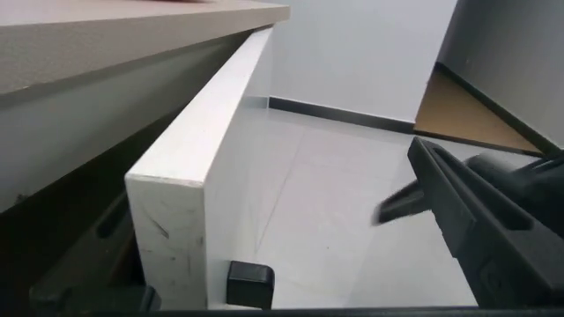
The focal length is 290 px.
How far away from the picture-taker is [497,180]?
17.8 centimetres

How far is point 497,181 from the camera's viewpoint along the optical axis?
0.584ft
